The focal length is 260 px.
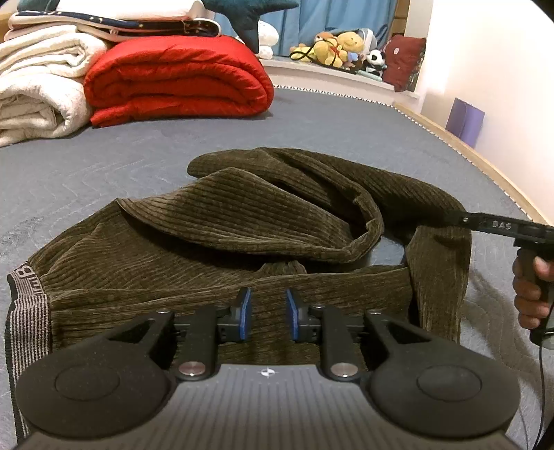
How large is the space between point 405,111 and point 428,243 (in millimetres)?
1253

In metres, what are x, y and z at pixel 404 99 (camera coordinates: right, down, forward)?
(0.813, -0.789, 1.255)

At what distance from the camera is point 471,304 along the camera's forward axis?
0.283m

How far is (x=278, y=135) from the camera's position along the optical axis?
64.5 cm

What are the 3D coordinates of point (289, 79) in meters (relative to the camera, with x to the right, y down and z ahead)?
(0.100, -0.763, 1.150)

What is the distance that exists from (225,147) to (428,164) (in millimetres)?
585

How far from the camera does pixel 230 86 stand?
646mm

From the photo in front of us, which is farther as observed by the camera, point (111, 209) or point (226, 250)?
point (111, 209)

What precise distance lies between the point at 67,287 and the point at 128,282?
8.0cm

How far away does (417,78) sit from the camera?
1141 mm

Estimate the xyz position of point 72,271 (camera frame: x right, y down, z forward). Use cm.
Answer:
(-23.1, 4.9, 23.3)

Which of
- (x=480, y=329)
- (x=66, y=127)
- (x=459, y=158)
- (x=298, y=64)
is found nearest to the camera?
(x=480, y=329)

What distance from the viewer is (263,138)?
619 mm

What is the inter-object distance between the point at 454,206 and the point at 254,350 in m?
0.312

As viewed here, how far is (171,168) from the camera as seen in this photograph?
465 millimetres

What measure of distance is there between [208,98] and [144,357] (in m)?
0.755

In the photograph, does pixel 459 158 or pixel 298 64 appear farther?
pixel 298 64

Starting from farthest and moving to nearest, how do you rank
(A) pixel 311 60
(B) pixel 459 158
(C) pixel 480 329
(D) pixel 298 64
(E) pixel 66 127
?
(A) pixel 311 60, (D) pixel 298 64, (B) pixel 459 158, (E) pixel 66 127, (C) pixel 480 329

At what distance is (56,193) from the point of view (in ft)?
1.224

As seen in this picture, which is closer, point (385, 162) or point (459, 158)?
point (385, 162)

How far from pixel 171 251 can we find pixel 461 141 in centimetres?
119.4

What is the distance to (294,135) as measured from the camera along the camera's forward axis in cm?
65.6

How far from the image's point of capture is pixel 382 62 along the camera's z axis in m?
1.210
